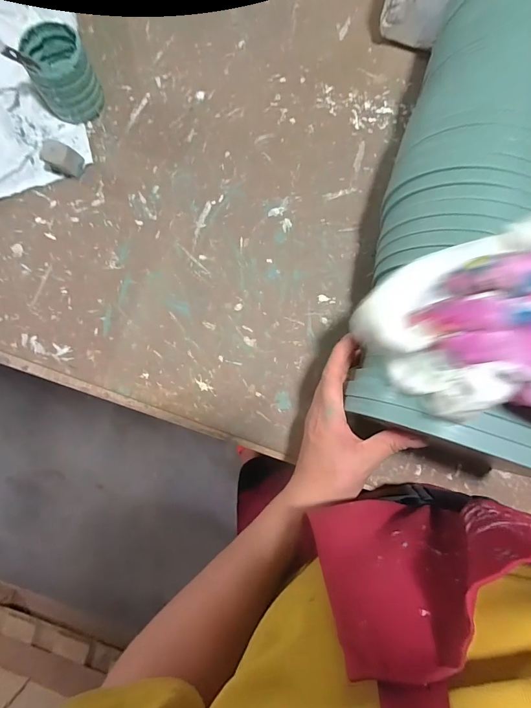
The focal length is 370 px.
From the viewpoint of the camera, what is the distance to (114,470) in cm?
135.5

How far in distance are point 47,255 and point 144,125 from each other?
189 millimetres

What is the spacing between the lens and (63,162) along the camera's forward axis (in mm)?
402

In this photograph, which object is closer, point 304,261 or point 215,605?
point 215,605

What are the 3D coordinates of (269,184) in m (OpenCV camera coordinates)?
(0.004, -0.193, 0.421)

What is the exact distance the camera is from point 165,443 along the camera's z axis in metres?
1.37

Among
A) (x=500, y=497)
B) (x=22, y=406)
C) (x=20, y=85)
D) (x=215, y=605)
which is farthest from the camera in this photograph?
(x=22, y=406)

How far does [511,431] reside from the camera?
24.0 centimetres

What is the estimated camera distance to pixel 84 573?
1.35 m

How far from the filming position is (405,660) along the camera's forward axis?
0.15 metres

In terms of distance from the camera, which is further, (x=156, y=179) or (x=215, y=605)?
(x=156, y=179)

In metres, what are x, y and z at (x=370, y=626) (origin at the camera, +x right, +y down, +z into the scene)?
(0.047, 0.122, 0.165)

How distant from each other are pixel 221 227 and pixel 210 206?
2.9 cm

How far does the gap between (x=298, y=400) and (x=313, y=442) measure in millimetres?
89

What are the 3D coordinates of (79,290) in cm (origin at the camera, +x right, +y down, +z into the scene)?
(-20.6, -7.1, 41.0)

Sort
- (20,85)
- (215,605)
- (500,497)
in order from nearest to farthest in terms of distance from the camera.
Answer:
(215,605)
(500,497)
(20,85)

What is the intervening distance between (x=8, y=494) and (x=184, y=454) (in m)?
0.65

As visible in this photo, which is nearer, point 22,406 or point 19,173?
point 19,173

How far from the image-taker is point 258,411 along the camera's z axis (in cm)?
38.9

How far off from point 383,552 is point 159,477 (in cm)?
132.0

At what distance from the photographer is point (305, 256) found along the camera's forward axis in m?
0.41

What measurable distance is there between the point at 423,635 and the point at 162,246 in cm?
39.6

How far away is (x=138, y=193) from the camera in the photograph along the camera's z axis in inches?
16.60
